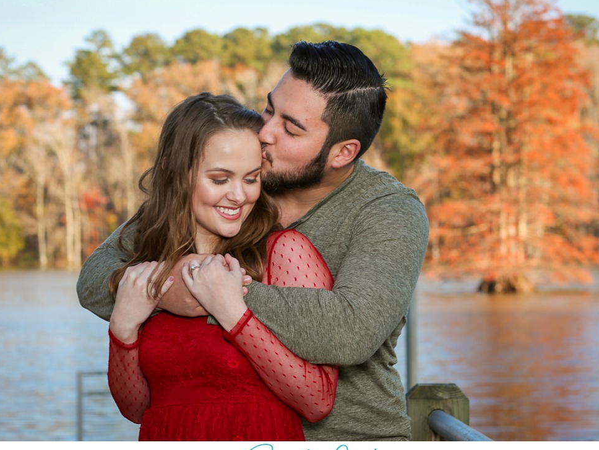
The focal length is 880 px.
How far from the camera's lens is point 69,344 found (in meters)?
17.9

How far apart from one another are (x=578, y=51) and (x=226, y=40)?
54.2 feet

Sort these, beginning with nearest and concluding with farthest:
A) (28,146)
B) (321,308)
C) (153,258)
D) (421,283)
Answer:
1. (321,308)
2. (153,258)
3. (421,283)
4. (28,146)

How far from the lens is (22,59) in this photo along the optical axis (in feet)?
122

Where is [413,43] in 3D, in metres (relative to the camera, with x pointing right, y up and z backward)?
(4.38, 6.99, -33.94)

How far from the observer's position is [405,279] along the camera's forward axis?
66.7 inches

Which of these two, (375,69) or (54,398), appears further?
(54,398)

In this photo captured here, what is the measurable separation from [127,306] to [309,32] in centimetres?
3659

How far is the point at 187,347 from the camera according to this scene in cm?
173

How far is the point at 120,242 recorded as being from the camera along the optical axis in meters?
2.04

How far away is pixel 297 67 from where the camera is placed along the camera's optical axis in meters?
2.01

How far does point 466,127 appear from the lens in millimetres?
22709

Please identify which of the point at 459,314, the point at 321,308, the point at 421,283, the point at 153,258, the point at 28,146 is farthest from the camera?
the point at 28,146

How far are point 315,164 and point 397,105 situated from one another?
30.4m

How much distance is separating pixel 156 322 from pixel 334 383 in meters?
0.38

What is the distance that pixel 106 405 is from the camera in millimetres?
11249

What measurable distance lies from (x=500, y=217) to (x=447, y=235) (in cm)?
148

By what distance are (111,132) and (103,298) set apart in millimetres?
33924

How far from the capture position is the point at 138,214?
201 cm

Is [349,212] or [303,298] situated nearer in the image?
[303,298]

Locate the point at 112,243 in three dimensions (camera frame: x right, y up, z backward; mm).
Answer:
(-435, -42, -2060)

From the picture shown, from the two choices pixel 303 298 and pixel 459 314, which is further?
pixel 459 314

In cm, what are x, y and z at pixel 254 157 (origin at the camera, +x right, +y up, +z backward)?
(-10, 14, -185)
